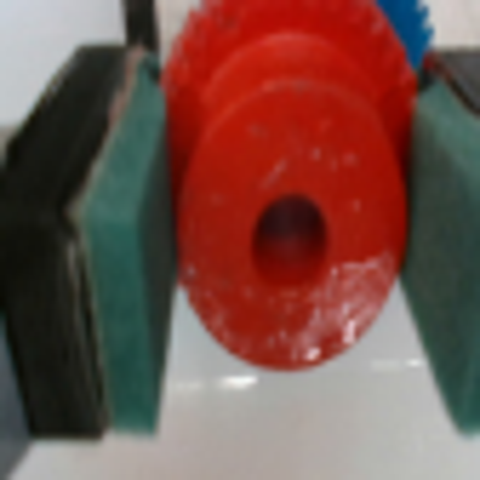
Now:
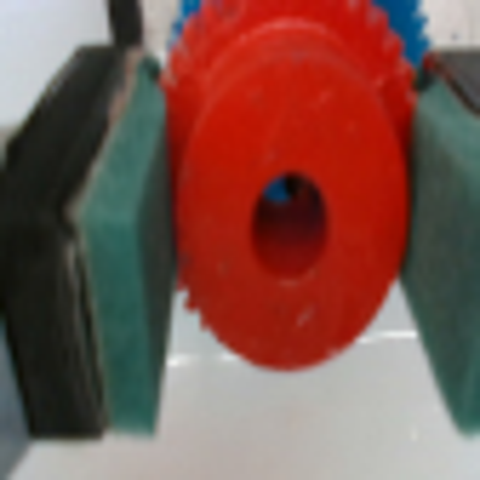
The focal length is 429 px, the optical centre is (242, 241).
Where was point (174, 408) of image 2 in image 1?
[187, 421]
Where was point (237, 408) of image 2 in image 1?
[250, 419]
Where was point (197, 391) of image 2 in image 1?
[210, 403]
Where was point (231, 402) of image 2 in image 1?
[244, 414]
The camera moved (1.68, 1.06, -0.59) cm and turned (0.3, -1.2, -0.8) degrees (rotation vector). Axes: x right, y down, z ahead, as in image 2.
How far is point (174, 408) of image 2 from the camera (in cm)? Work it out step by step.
Match in image 1: (187, 421)
Lens distortion: too large to triangulate
Depth ≈ 35.5 cm
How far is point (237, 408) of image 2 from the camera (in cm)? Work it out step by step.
Match in image 1: (250, 419)
Lens distortion: too large to triangulate
Depth ≈ 35.8 cm
